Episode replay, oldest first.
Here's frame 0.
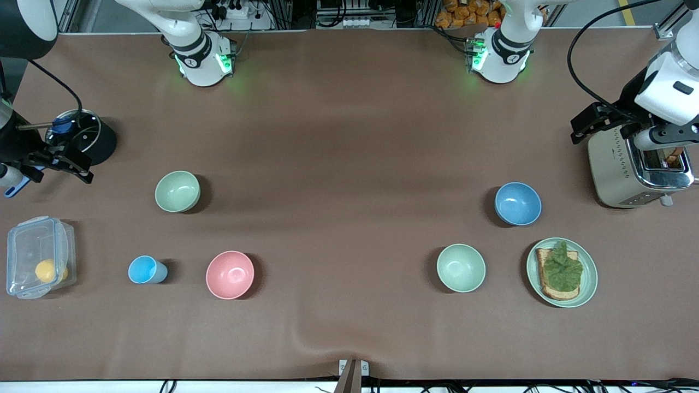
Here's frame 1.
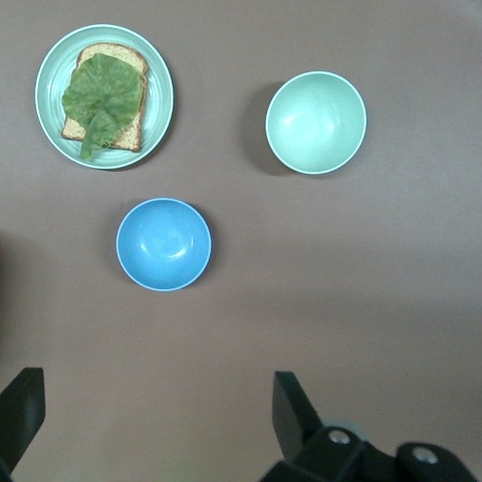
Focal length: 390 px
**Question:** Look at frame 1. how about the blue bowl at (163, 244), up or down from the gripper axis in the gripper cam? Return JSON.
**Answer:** {"value": "up"}

